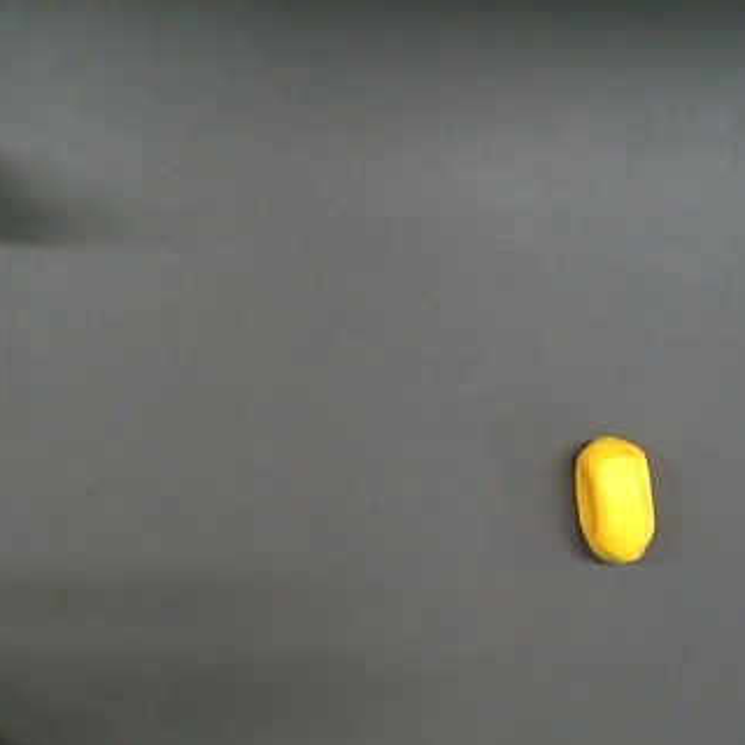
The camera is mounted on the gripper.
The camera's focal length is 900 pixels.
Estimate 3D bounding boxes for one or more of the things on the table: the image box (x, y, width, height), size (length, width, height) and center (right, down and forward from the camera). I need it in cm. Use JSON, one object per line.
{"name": "yellow object", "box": [575, 435, 82, 128], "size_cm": [7.9, 4.6, 4.7], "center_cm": [15.4, 8.0, 56.8]}

